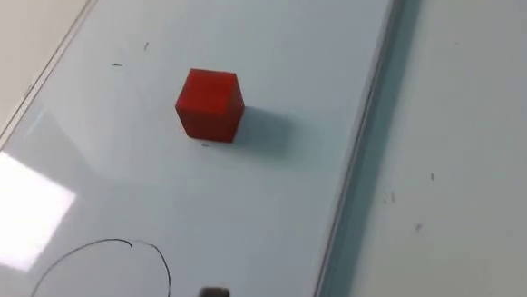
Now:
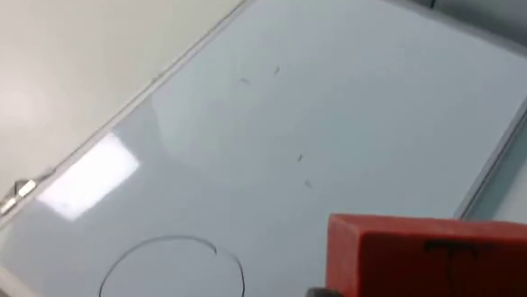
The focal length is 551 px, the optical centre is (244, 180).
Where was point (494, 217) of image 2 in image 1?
[394, 114]
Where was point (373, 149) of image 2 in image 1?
[260, 90]
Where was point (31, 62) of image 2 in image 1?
out of view
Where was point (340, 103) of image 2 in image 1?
[218, 58]
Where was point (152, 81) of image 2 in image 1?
[26, 98]
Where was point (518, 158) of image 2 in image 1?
[402, 51]
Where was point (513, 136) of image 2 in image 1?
[391, 32]
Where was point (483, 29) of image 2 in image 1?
out of view
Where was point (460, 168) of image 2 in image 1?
[348, 79]
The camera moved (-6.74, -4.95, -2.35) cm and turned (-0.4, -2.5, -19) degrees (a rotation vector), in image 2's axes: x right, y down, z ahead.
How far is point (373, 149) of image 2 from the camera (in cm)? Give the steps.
Match in image 1: (260, 90)
Lens distortion: small
Without the rotation = (260, 90) rotated by (0.4, 2.5, 19) degrees = (313, 100)
Disparity in x = 313 − 373 = -60 px
Pixels from centre = 313 − 244 = 69 px
Depth = (focal length × move right − pixels from centre × move ahead) ÷ disparity = (551 × (-6.74) − 69 × (-2.35)) ÷ (-60) = (-3713.74 − (-162.15)) ÷ (-60) = -3551.59 ÷ (-60) = 59.2 cm
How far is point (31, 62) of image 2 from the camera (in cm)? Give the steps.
Match in image 1: out of view, so can't triangulate
Depth ≈ 71.6 cm
